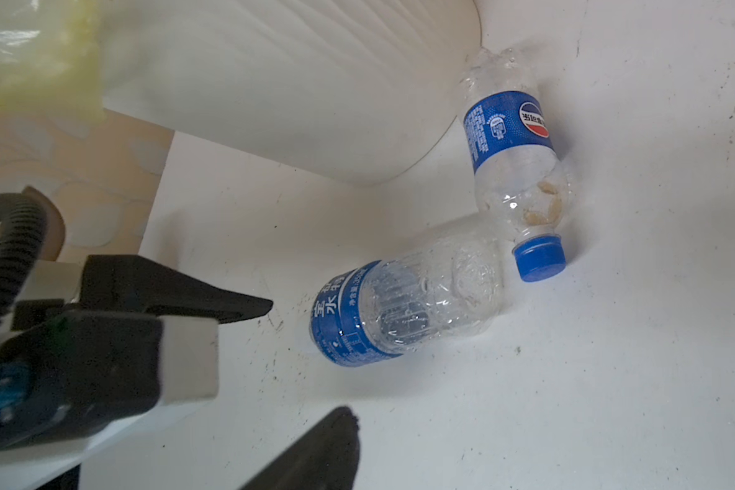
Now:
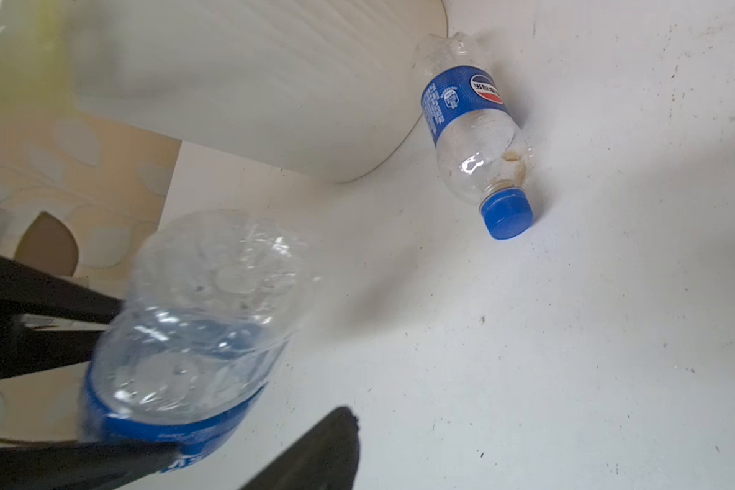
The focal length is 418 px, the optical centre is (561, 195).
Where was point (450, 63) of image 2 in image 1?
[500, 86]
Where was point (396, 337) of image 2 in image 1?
[422, 358]
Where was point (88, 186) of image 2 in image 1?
[77, 160]
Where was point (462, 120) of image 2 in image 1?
[507, 154]
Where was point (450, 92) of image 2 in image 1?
[498, 119]
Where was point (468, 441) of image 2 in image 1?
[501, 476]
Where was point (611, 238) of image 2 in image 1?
[660, 281]
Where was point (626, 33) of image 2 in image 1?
[681, 64]
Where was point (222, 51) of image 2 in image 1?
[261, 56]
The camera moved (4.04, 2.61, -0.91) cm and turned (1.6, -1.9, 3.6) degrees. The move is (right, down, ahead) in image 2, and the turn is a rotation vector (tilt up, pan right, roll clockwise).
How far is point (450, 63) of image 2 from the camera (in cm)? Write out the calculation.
In image 1: (500, 86)
Lens distortion: small, but non-square pixels can throw off triangulation
Depth by eye ≈ 29.5 cm
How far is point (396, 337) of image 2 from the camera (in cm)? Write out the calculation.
In image 1: (422, 358)
Lens distortion: small, but non-square pixels can throw off triangulation
Depth by eye ≈ 31.9 cm
